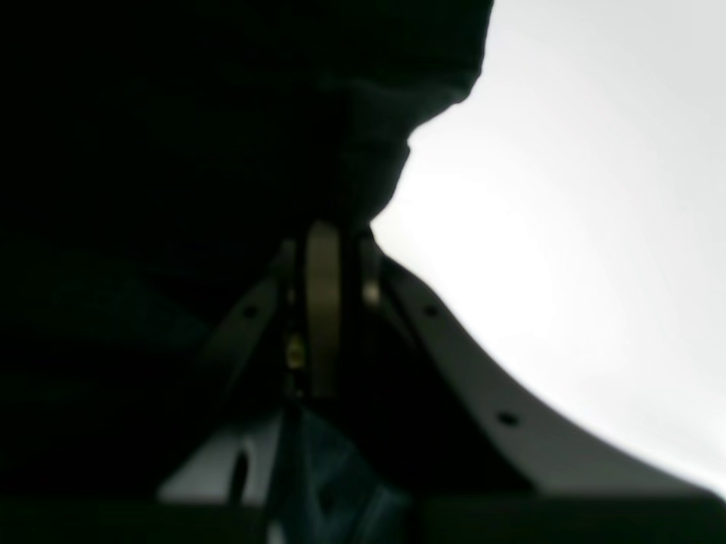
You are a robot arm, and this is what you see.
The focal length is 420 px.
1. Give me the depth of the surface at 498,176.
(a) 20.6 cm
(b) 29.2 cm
a
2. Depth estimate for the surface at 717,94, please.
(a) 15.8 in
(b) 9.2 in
b
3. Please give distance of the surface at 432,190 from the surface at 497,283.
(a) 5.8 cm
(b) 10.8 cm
a
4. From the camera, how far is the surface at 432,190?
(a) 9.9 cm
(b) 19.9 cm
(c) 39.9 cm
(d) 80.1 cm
b
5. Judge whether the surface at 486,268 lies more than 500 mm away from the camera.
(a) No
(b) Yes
a
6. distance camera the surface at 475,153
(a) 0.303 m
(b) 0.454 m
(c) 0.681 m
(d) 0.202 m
d
